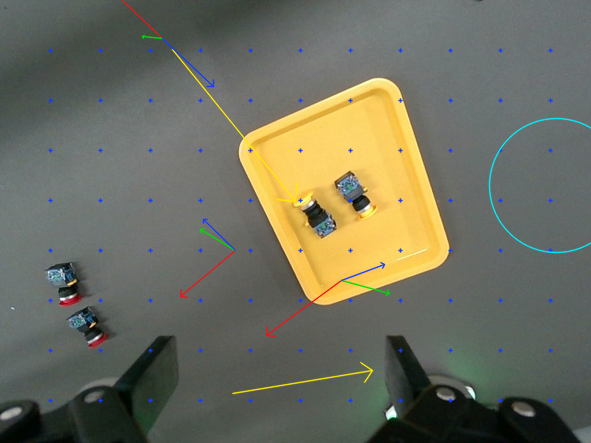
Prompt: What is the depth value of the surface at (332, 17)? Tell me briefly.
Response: 52.3 cm, roughly.

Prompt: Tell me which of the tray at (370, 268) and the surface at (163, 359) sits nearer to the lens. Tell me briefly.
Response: Should be the surface at (163, 359).

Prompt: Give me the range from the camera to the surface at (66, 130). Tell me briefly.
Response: About 60.1 cm from the camera.

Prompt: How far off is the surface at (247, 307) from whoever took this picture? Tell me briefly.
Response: Around 70.1 cm.

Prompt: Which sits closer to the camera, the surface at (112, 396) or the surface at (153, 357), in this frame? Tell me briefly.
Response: the surface at (112, 396)

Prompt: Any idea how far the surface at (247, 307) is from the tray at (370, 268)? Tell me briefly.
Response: About 25.2 cm apart.

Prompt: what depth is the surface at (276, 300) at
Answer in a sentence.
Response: That's 69.2 cm.

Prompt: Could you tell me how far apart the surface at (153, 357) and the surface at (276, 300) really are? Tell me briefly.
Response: Roughly 57.2 cm in a straight line.

